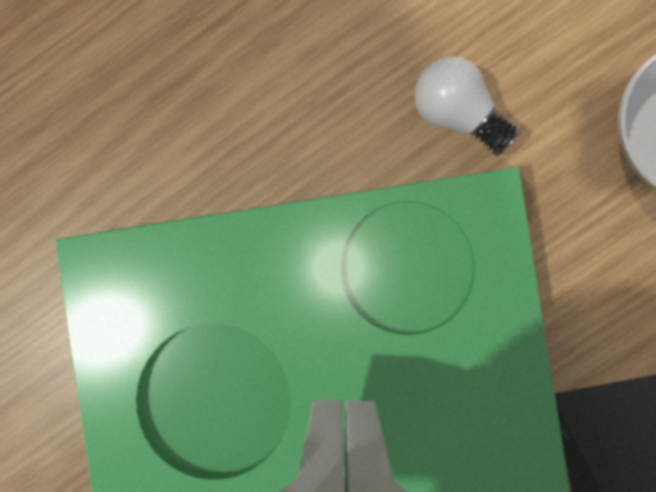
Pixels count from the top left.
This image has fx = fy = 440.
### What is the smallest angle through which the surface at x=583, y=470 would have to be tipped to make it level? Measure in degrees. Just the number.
90

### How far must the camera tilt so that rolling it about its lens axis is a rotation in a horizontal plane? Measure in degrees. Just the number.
2

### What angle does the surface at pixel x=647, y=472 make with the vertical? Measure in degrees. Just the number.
45

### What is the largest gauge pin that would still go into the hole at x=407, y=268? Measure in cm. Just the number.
4

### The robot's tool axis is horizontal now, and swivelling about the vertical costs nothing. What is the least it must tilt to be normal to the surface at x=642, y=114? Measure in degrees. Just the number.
90

